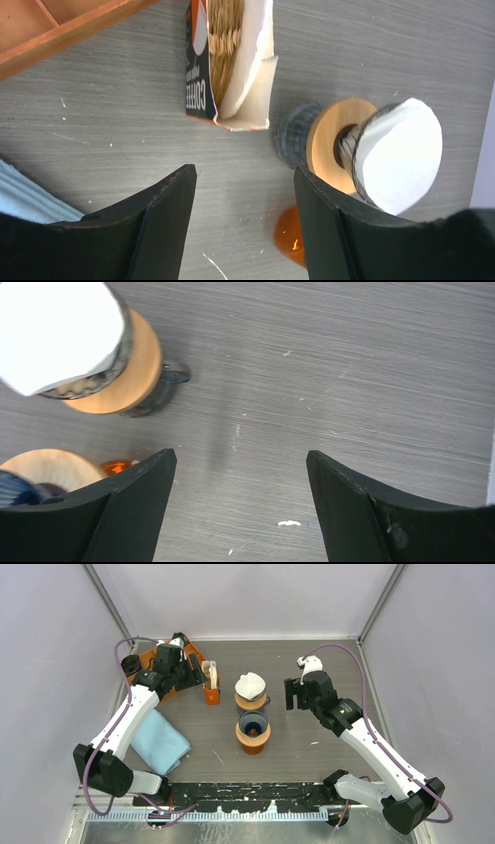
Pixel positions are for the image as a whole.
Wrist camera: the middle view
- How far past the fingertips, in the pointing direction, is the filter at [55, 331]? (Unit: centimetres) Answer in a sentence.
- Depth-wise, along the approach, the filter at [55, 331] lies in front of the fingers by 9.2 cm.
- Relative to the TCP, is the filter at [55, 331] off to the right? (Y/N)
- N
